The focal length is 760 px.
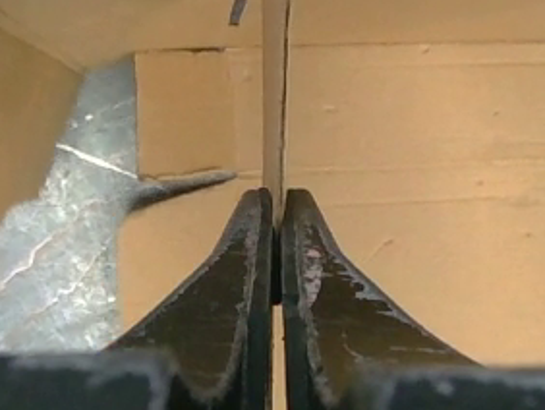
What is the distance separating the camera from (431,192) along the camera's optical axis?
0.361 m

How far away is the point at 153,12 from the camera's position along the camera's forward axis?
0.923 ft

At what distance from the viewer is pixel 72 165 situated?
0.341 m

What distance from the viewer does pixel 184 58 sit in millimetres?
328

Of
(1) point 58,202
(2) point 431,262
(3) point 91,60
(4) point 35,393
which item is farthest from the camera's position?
(2) point 431,262

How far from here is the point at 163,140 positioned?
0.336 metres

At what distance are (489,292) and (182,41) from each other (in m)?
0.193

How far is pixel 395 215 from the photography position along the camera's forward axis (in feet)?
1.186

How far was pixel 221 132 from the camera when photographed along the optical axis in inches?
13.31

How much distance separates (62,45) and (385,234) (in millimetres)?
171

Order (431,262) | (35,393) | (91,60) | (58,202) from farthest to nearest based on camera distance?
(431,262) → (58,202) → (91,60) → (35,393)

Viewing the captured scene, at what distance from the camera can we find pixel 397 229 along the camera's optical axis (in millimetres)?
363

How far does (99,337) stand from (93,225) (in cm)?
5.3

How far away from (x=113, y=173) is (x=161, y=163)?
0.023 metres

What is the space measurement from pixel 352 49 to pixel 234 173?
0.078 meters

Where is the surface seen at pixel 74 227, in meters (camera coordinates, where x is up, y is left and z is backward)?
(-0.009, 0.090, -0.347)

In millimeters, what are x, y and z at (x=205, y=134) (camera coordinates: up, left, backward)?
(32, 30, -337)

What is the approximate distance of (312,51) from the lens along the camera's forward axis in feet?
1.119

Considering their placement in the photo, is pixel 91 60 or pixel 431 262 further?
pixel 431 262

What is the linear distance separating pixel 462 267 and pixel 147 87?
6.84 inches

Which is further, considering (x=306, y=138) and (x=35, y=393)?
(x=306, y=138)

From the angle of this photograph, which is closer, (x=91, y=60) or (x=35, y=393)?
(x=35, y=393)

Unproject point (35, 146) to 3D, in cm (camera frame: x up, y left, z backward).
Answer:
(2.5, 10.1, -32.1)
